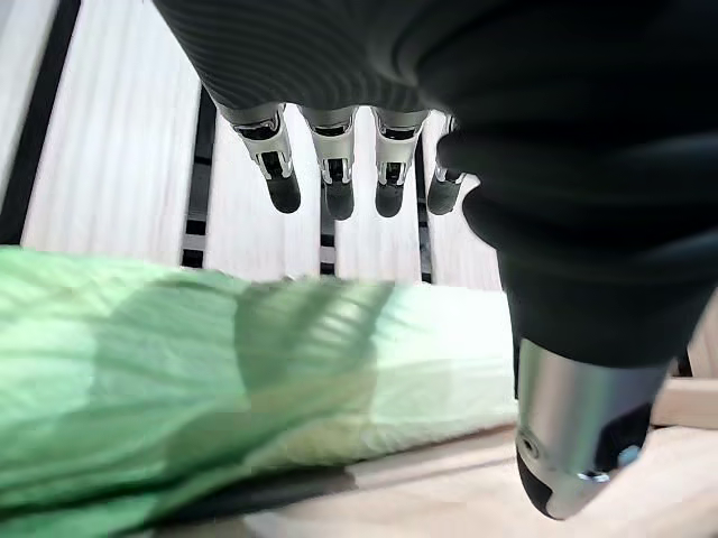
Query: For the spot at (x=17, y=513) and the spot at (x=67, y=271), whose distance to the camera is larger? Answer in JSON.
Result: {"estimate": "spot at (x=67, y=271)"}
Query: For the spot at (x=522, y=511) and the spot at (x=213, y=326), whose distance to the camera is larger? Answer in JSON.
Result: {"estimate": "spot at (x=522, y=511)"}
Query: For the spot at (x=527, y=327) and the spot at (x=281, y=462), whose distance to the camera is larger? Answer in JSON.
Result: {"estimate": "spot at (x=281, y=462)"}
